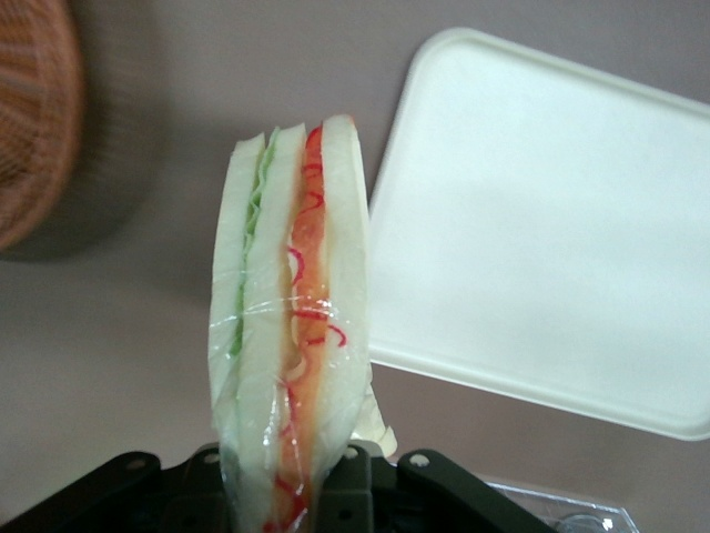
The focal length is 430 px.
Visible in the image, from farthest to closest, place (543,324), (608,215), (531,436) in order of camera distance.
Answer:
(531,436)
(543,324)
(608,215)

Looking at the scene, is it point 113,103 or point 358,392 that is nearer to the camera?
point 358,392

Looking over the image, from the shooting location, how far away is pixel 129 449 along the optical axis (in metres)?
0.45

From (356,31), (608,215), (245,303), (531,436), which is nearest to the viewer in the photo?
(245,303)

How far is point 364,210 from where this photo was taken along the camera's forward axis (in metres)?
0.15

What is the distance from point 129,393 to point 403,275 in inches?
11.52

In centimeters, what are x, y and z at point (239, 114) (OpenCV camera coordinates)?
(-8.9, -11.7, 32.0)

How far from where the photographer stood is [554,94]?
12.13 inches

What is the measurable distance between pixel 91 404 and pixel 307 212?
40.5cm

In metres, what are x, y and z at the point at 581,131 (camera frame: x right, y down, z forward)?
(0.166, -0.104, 0.317)

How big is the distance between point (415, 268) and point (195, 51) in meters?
0.23

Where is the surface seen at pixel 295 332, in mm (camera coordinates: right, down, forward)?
(-18, 17, 123)

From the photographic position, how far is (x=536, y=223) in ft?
1.12

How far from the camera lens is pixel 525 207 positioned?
0.34 metres

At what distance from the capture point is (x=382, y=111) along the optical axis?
31.7 centimetres

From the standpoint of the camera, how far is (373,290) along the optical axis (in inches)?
14.37

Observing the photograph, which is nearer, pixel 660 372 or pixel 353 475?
pixel 353 475

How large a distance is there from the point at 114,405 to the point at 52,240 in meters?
0.17

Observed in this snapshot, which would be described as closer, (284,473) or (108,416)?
(284,473)

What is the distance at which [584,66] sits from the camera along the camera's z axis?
0.987 feet

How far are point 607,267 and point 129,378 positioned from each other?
44.4 centimetres

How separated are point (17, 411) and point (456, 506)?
1.655ft

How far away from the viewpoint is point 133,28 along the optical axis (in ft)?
0.98
